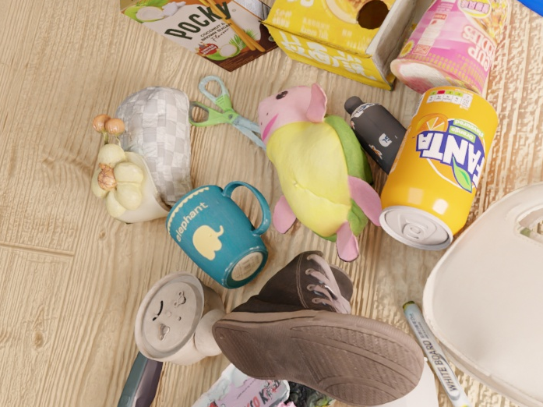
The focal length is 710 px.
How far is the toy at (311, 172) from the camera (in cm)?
75.8
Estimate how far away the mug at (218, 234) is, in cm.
81.6
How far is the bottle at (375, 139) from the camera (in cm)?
75.4
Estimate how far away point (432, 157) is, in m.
0.622
